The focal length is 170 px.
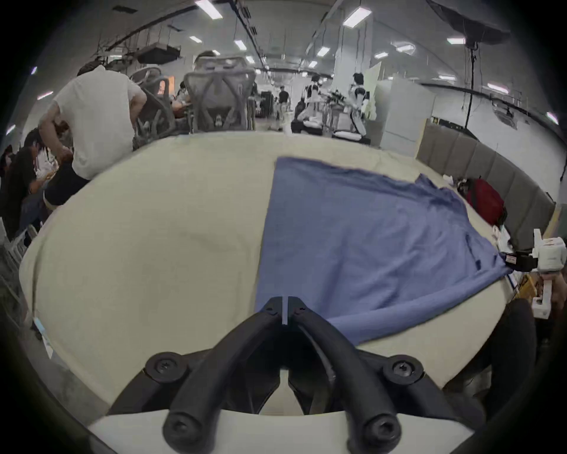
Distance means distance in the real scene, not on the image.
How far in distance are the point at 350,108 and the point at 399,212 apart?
300.2 cm

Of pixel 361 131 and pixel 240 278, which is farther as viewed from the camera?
pixel 361 131

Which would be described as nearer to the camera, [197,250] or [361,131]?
[197,250]

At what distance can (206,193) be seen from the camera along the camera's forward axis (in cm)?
30.7

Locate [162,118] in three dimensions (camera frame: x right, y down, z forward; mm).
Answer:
(-1038, -934, 992)

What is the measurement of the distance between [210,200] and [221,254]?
0.445 ft

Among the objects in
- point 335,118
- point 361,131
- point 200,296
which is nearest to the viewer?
point 200,296

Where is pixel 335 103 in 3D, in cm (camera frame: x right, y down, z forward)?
(103.0, -249.3, 267.7)

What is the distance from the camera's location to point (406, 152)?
2555mm

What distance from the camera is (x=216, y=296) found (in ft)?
0.513

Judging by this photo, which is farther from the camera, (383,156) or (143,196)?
(383,156)

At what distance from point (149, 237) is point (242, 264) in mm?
159

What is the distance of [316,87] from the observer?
265.1 cm

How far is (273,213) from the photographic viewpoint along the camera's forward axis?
27.0cm

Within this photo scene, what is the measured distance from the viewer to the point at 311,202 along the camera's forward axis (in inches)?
11.89

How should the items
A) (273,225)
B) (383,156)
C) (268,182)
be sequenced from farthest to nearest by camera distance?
(383,156)
(268,182)
(273,225)

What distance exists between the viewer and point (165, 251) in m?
0.188

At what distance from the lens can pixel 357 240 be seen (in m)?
0.238

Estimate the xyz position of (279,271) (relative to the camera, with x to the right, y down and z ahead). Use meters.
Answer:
(-0.005, 0.050, 0.190)

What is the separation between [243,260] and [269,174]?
262 mm

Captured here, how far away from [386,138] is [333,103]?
4.303ft

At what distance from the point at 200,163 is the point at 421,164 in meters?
1.353

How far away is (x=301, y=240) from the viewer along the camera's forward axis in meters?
0.229
